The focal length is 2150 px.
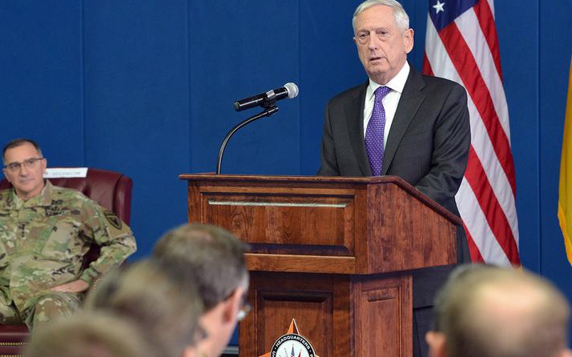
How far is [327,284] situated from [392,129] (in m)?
1.31

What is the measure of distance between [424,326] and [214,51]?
5.07 meters

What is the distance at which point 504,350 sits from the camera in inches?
94.4

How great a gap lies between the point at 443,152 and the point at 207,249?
12.1 feet

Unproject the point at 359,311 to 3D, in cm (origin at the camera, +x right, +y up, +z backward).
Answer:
(21, -38, -611)

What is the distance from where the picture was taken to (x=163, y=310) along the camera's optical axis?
2.41 metres

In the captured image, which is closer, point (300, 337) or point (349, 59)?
point (300, 337)

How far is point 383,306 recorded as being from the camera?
635 cm

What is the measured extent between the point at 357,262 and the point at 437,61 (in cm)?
406

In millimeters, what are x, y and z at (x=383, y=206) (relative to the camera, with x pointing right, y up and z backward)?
(276, -81, -6103)

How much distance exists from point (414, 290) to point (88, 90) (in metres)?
5.72

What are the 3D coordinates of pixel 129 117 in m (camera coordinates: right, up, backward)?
(-0.90, 0.35, -12.36)

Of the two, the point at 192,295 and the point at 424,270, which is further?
the point at 424,270

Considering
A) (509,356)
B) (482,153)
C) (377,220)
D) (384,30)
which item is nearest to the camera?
(509,356)

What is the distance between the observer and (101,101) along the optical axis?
40.8 feet

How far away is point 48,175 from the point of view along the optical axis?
1069 cm

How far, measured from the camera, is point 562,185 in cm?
887

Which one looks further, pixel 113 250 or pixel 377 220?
pixel 113 250

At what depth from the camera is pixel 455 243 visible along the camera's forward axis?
678cm

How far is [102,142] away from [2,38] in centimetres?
87

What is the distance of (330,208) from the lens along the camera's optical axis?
6.10 metres

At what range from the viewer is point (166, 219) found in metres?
12.3

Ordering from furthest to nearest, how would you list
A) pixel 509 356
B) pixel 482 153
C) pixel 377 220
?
1. pixel 482 153
2. pixel 377 220
3. pixel 509 356
